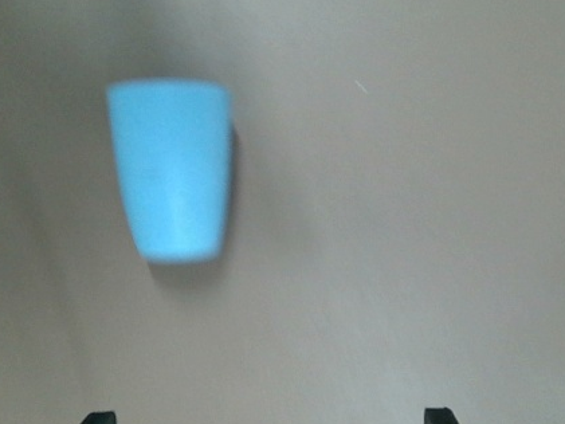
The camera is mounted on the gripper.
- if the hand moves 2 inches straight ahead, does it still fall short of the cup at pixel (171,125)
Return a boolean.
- true
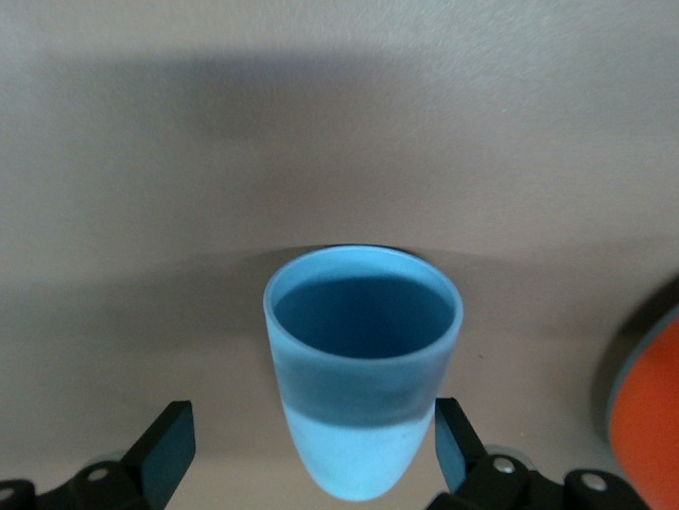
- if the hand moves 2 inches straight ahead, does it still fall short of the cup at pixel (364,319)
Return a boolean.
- false
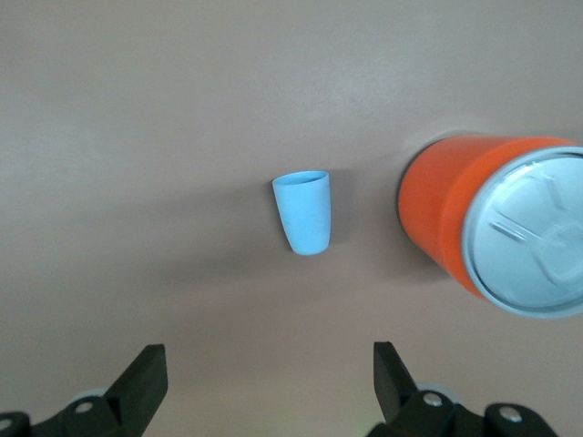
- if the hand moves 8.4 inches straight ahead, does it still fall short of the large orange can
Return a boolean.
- false
